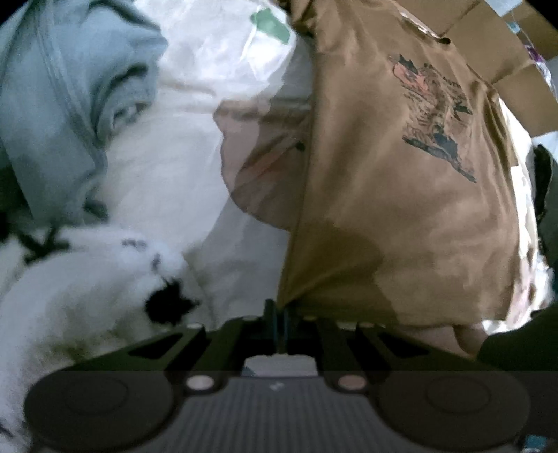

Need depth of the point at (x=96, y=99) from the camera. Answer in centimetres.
17.4
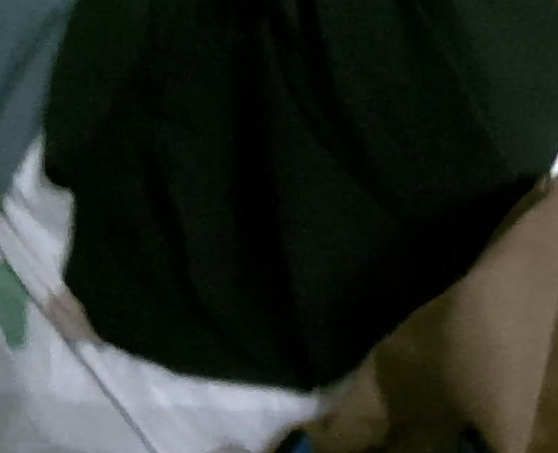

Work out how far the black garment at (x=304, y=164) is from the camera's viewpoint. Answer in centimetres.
21.4
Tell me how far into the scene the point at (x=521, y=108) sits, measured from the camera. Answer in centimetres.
21.4
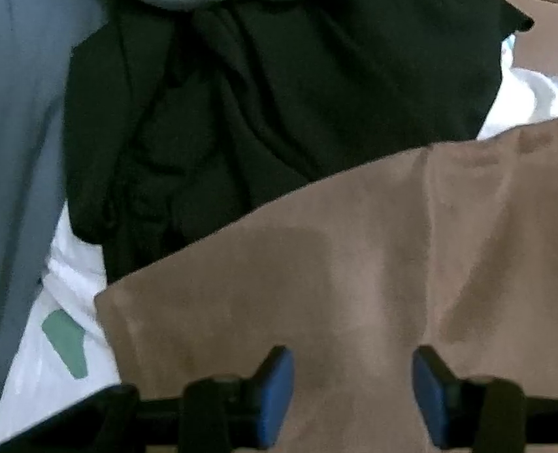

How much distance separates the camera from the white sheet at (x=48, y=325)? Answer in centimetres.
31.7
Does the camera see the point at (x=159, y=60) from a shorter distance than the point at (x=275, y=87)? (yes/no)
No
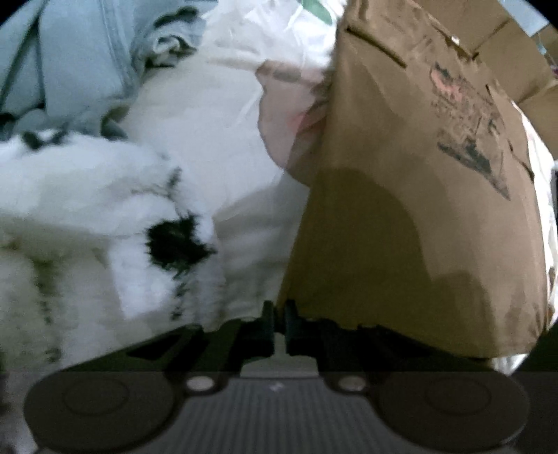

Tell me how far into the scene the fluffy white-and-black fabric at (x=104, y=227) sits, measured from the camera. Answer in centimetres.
9.7
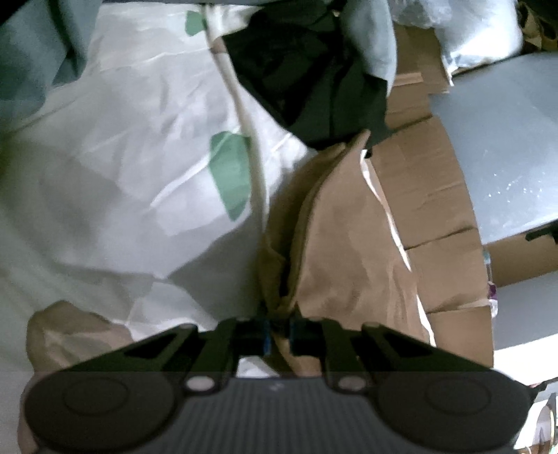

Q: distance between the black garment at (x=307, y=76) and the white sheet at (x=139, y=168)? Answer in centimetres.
21.3
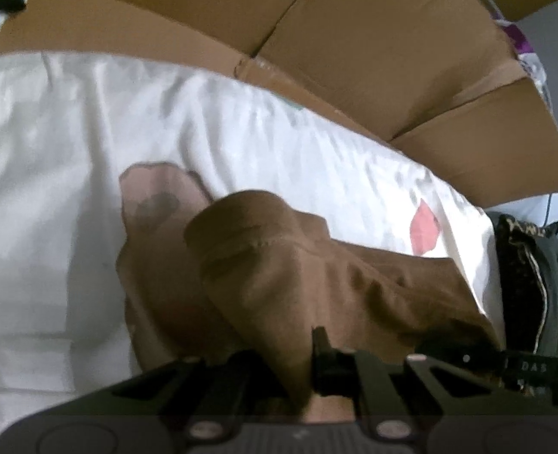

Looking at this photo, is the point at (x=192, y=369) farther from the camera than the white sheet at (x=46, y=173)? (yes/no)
No
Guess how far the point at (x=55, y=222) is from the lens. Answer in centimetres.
14.5
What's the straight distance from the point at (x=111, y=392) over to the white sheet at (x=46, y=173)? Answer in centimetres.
14.7
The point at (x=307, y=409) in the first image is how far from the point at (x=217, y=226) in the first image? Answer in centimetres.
21.9
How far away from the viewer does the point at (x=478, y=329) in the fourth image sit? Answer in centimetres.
24.3
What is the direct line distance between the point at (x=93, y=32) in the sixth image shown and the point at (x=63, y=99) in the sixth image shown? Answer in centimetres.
9.7
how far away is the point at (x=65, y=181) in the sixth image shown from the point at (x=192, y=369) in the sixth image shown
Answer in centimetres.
14.4
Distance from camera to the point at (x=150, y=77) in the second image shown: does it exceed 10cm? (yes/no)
Yes
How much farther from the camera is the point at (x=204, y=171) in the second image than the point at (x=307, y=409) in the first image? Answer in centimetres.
18.0
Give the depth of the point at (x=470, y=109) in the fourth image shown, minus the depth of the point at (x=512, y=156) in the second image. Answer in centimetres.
10.0
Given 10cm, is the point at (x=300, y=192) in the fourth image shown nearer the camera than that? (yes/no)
No
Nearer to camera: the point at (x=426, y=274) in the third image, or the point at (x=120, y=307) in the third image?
point at (x=426, y=274) in the third image
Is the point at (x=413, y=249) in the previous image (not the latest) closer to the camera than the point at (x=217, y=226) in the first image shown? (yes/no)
No
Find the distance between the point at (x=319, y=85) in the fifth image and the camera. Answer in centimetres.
25.0
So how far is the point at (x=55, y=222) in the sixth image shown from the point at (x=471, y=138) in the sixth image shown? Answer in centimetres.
45.0
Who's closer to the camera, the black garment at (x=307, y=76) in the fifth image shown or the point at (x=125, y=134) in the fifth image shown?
point at (x=125, y=134) in the fifth image shown
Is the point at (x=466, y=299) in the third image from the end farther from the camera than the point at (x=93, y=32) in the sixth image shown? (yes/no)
Yes
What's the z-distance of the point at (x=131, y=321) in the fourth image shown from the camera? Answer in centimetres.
11.7
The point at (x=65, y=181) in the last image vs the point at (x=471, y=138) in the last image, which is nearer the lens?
point at (x=65, y=181) in the last image
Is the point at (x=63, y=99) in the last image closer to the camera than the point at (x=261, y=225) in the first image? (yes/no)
Yes
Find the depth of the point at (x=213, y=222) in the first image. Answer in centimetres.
25.0
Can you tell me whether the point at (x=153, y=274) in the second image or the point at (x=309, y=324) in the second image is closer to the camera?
point at (x=309, y=324) in the second image
